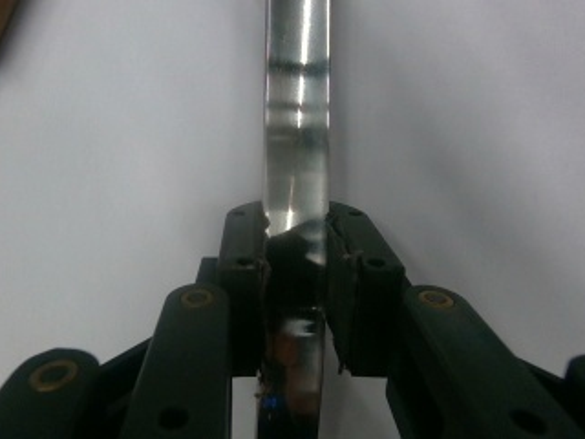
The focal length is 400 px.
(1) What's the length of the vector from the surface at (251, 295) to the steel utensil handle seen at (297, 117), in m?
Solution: 0.041
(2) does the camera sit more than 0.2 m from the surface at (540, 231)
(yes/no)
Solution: no
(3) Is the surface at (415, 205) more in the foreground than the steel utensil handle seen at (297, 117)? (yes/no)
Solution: no
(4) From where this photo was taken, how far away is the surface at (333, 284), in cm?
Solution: 8.3
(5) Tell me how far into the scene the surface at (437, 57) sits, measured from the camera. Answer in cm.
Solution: 12.1
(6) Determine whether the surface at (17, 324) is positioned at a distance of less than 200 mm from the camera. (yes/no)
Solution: yes
